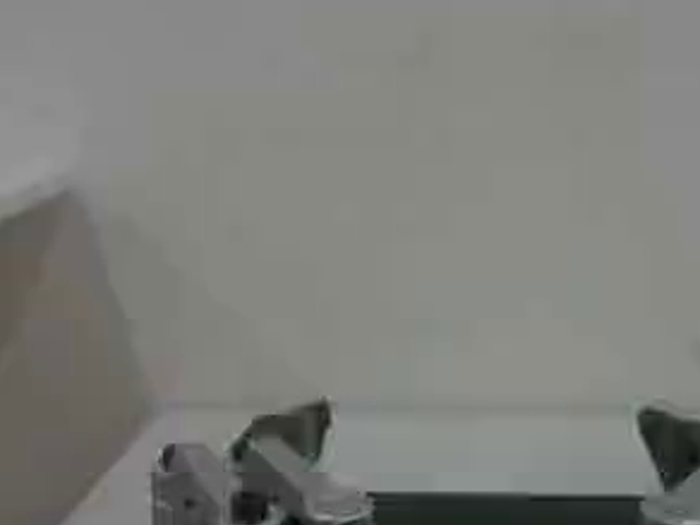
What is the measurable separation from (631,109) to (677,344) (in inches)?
8.07

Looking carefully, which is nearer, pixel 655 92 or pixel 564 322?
pixel 655 92

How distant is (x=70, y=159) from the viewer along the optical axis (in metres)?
0.69

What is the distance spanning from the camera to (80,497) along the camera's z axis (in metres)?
0.79

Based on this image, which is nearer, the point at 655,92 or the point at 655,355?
the point at 655,92

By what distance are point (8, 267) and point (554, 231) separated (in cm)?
47.0

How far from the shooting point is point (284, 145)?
2.147 ft

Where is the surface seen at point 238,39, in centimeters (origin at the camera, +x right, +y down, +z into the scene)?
(-8.6, -17.8, 63.5)

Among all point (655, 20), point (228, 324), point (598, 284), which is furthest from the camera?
point (228, 324)

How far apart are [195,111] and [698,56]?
0.41 m

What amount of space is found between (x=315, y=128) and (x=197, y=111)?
9.7 centimetres

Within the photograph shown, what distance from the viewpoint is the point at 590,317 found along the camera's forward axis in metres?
0.66

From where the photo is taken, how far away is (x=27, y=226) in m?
0.71

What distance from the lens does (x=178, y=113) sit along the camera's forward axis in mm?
660

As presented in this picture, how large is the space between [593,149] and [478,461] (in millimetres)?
264

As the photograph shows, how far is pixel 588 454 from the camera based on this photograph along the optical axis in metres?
0.61

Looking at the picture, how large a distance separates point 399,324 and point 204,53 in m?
0.27

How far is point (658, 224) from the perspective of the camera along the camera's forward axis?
62.5 cm

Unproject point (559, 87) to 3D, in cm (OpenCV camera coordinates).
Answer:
(16.7, -13.9, 60.6)

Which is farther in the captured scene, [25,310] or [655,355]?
[25,310]

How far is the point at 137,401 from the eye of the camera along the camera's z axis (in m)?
0.74

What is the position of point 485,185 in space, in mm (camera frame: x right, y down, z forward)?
(113, -63, 638)

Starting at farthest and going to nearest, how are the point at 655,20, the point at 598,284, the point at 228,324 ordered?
1. the point at 228,324
2. the point at 598,284
3. the point at 655,20
